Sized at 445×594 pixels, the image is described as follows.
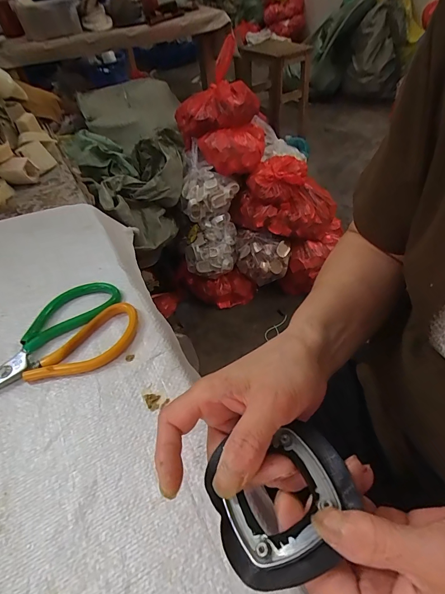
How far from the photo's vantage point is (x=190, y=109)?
1.14m

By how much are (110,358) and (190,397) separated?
13.3cm

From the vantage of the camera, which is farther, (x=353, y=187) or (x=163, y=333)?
(x=353, y=187)

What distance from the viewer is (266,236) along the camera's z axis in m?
1.20

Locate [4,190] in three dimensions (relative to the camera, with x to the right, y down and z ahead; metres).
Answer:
(-0.318, -0.156, 0.511)

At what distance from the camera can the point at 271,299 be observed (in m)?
1.29

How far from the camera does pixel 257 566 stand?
0.16 metres

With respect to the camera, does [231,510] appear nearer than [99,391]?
Yes

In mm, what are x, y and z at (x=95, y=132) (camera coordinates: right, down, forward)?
(-426, -554, 1173)

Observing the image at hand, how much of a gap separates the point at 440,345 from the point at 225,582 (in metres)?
0.20

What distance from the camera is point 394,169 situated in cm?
25.9

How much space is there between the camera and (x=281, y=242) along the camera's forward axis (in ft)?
3.93

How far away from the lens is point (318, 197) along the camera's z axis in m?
1.23

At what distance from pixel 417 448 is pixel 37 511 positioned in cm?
30.0

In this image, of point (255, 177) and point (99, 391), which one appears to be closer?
point (99, 391)

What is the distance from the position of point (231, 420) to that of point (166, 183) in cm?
97.6

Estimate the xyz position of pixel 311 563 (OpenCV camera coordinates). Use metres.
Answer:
(0.041, 0.124, 0.156)

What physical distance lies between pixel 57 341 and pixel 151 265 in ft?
3.20

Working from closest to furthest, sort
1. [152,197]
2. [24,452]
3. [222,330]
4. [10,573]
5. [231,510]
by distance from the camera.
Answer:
[231,510]
[10,573]
[24,452]
[152,197]
[222,330]

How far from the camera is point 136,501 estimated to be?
0.24 metres

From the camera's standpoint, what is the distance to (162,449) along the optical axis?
0.19 m

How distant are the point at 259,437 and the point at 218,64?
1.23 metres

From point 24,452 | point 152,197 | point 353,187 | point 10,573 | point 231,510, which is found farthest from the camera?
point 353,187
